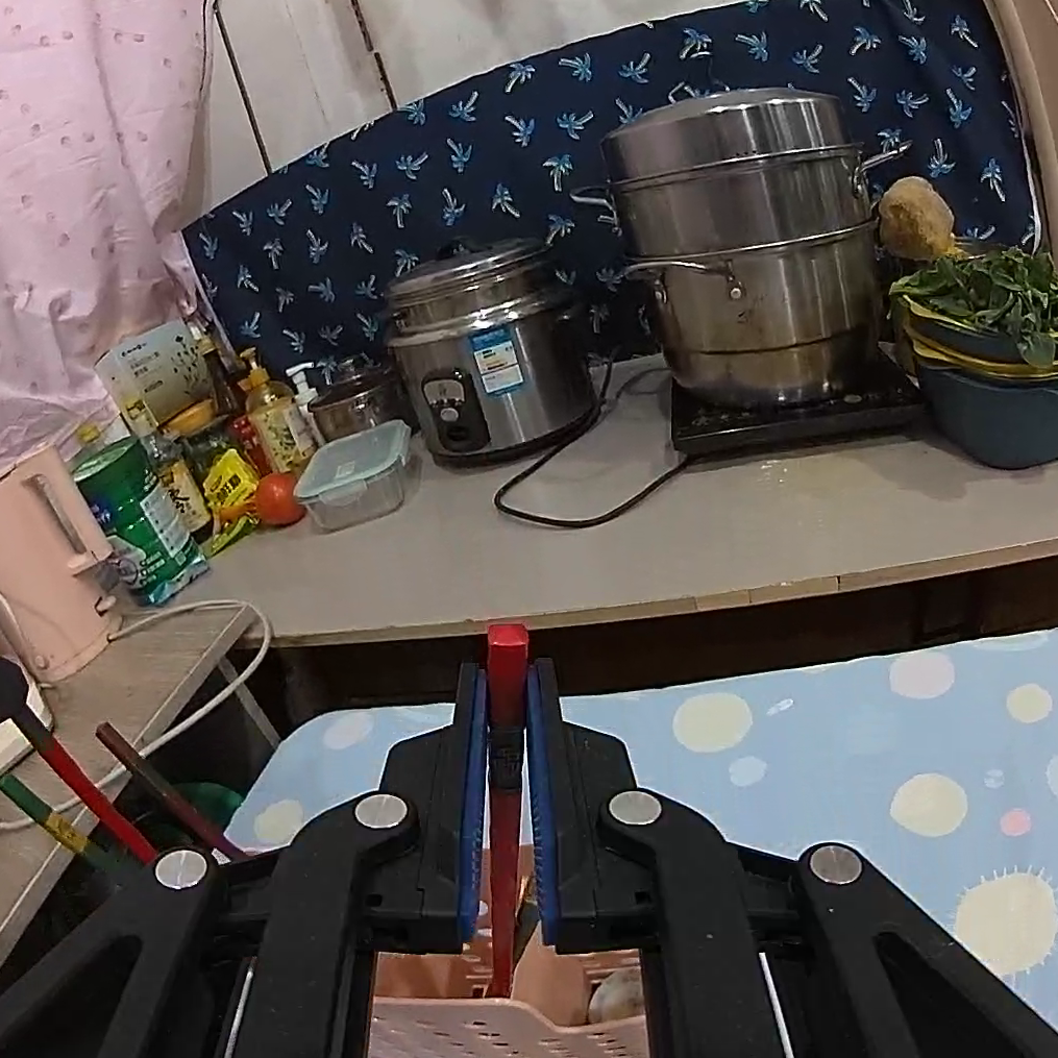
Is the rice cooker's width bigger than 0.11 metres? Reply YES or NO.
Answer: YES
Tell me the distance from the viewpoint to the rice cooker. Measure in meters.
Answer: 0.745 metres
